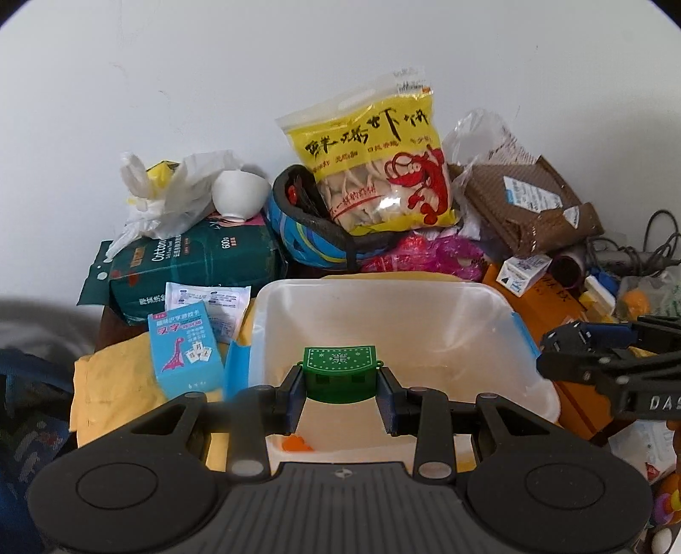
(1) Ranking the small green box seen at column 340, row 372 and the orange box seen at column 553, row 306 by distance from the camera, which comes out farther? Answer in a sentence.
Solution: It would be the orange box.
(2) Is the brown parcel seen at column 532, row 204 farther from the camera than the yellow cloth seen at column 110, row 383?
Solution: Yes.
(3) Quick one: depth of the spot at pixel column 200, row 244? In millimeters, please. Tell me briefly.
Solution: 430 millimetres, roughly.
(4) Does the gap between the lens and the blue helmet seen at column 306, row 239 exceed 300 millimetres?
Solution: Yes.
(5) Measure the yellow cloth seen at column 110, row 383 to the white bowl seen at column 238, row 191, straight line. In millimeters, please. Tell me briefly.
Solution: ~321 millimetres
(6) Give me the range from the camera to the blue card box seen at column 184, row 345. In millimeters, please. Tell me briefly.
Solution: Around 325 millimetres.
